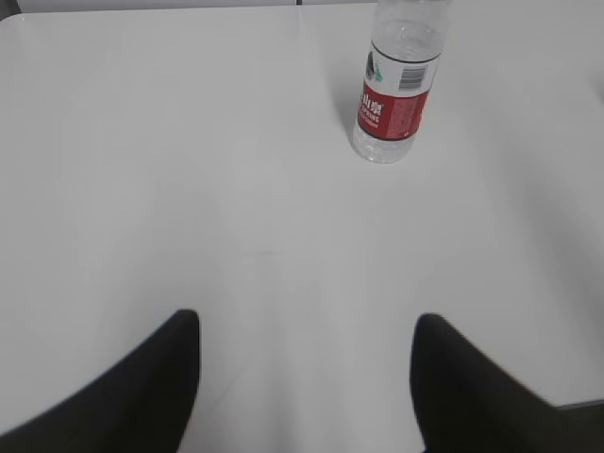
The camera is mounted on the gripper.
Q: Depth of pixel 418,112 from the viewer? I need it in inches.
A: It's about 17 inches away.
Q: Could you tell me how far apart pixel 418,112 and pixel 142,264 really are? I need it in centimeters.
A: Around 28 centimeters, point to point.
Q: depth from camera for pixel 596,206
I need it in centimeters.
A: It's roughly 44 centimeters from the lens.
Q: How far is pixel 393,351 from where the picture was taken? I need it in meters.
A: Depth: 0.35 meters.
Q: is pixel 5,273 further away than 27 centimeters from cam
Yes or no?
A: yes
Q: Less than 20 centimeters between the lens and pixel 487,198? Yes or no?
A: no
